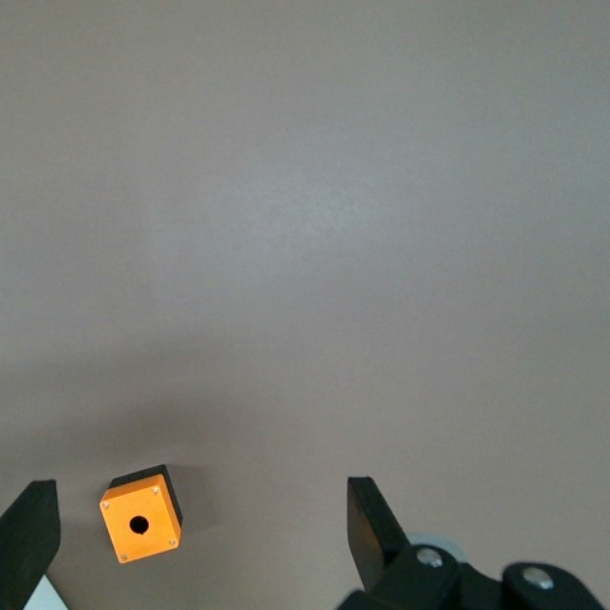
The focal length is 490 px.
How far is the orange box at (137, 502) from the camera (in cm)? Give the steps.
True size ≈ 9.6 cm
Edge pixels: (129, 474), (153, 553)
Size in pixels = sqrt((153 - 129)^2 + (553 - 474)^2) = 83 px
Depth = focal length * true size / size in pixels = 490 * 9.6 / 83 = 56.7 cm
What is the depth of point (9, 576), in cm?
11.8
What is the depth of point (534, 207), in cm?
59.5
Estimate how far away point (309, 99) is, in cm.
58.0
